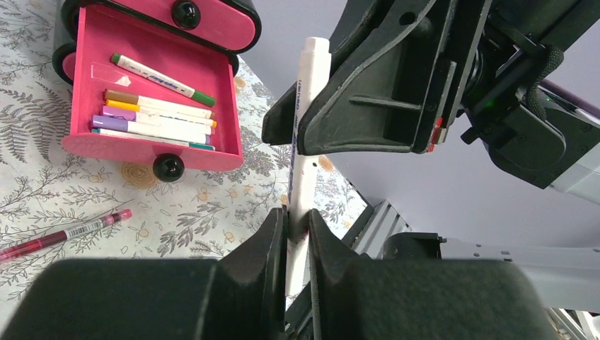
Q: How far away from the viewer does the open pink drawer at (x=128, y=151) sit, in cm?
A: It's about 29.4 cm away.
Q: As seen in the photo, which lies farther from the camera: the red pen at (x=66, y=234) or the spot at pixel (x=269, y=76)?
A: the spot at pixel (x=269, y=76)
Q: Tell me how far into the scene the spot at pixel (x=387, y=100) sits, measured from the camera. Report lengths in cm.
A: 15.3 cm or so.
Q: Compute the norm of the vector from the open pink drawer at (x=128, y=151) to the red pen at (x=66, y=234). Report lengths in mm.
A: Looks like 88 mm.
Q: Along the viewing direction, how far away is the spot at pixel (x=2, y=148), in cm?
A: About 28.0 cm.
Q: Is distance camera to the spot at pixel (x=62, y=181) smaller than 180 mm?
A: no
